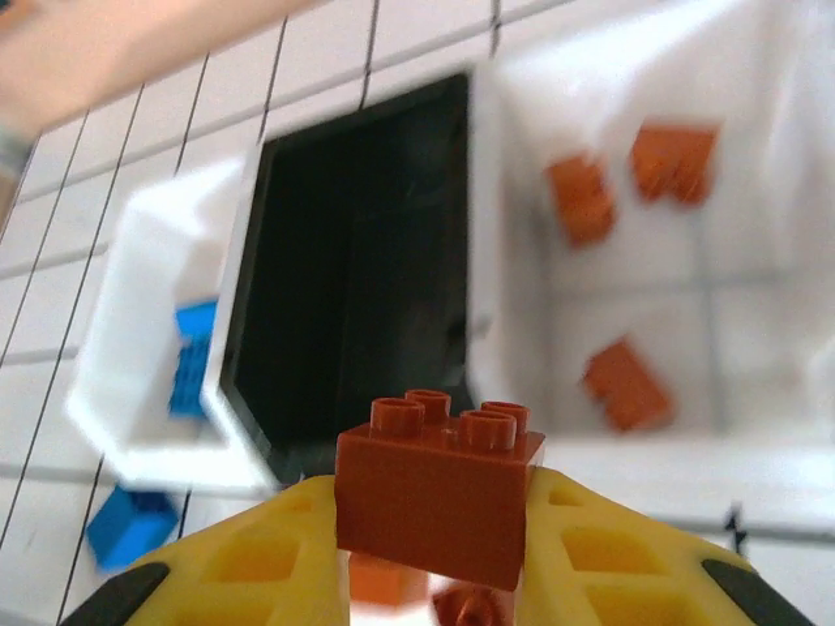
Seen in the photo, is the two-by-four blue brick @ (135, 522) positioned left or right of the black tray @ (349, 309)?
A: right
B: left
B
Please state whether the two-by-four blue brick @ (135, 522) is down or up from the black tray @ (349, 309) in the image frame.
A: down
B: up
A
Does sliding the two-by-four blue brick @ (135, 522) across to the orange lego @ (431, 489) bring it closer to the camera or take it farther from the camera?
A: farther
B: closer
B
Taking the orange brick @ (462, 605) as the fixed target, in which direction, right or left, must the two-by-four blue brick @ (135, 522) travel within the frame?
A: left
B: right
B
